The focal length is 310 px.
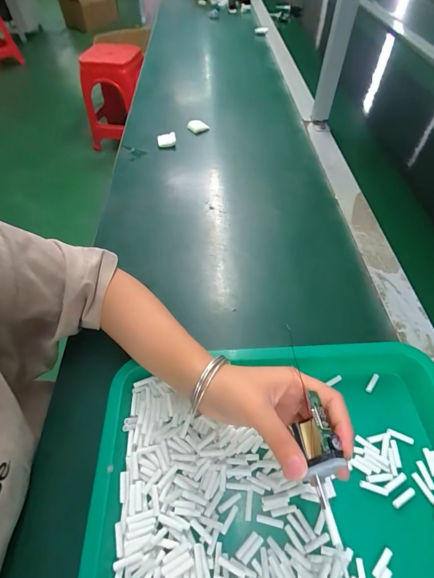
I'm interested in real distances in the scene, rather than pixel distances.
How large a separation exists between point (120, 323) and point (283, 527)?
0.234m

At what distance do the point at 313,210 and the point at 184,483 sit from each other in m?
0.417

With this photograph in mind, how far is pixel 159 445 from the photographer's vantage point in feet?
0.950

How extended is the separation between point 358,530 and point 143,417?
0.210 m

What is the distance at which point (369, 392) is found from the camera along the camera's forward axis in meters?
0.325

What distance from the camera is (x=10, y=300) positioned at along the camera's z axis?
0.261 m

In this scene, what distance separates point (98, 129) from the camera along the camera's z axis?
5.784ft

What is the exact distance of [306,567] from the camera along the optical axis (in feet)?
0.783

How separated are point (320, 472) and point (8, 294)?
27.3cm

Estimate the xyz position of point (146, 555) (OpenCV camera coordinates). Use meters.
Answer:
(-0.055, 0.209, 0.242)

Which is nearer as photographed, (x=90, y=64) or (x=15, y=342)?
(x=15, y=342)

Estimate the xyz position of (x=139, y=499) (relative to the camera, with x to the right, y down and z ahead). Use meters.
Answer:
(-0.067, 0.182, 0.266)

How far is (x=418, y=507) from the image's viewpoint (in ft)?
0.867

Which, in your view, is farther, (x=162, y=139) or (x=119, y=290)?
(x=162, y=139)

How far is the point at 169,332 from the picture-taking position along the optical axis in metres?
0.293

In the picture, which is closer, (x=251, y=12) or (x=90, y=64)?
(x=251, y=12)

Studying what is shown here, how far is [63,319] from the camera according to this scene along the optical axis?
305 millimetres

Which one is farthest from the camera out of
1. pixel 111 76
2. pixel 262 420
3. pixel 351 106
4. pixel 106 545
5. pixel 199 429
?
pixel 111 76

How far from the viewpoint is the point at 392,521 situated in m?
0.259

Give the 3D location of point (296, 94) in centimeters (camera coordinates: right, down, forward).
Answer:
(23.3, -56.9, 90.2)

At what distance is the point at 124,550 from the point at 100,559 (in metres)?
0.017

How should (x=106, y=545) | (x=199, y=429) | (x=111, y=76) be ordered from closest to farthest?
(x=106, y=545) < (x=199, y=429) < (x=111, y=76)

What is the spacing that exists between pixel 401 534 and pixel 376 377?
5.23 inches
